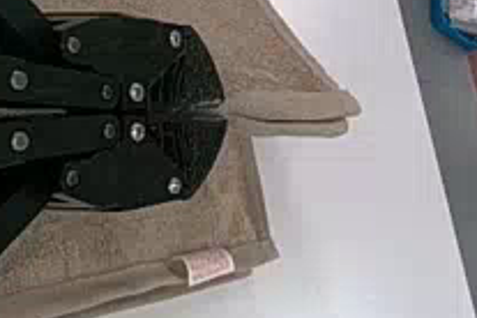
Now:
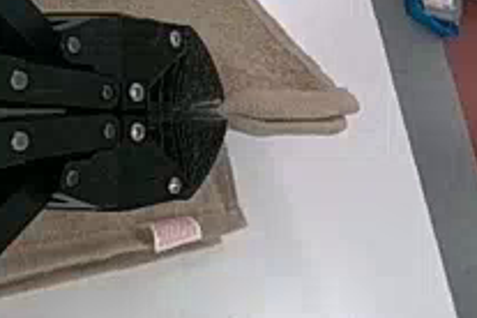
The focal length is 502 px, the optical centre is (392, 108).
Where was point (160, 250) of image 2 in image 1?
[193, 283]
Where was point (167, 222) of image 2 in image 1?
[200, 255]
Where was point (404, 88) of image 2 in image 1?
[428, 101]
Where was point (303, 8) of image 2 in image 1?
[337, 36]
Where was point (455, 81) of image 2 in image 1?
out of view
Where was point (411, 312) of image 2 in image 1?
out of view
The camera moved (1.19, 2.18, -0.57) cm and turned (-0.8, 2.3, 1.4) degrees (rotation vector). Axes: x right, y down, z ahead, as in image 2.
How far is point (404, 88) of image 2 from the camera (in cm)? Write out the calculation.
In image 1: (428, 101)
Lens distortion: small
With the camera's turn undone = (428, 101) rotated by (0.8, -2.3, -1.4) degrees = (408, 93)
Disparity in y = 93 − 88 = 5 px, too small to triangulate
Depth ≈ 201.8 cm
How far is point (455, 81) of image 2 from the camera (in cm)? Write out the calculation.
In image 1: out of view, so can't triangulate
Depth ≈ 236.3 cm
